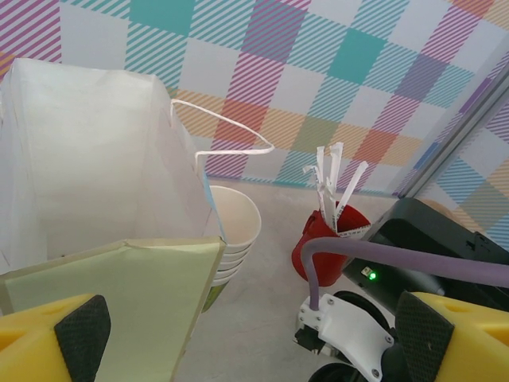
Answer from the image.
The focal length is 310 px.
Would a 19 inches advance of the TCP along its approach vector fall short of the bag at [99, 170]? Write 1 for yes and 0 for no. 0
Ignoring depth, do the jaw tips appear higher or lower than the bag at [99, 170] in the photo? lower
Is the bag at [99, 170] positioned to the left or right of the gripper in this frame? left
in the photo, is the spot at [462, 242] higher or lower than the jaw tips higher
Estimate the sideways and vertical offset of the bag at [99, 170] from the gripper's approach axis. left by 6.6 inches, then down by 2.3 inches
